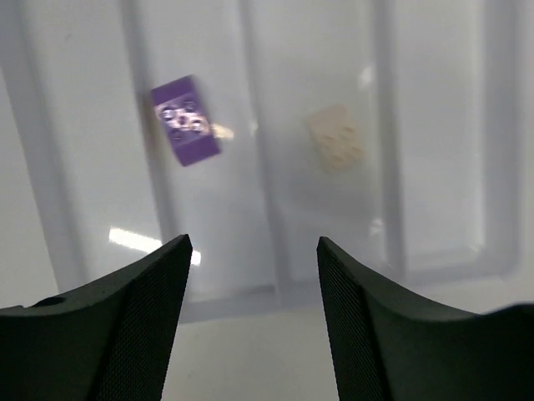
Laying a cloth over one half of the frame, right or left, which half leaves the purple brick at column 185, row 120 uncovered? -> Right
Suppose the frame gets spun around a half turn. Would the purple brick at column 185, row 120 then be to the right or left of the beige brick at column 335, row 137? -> Right
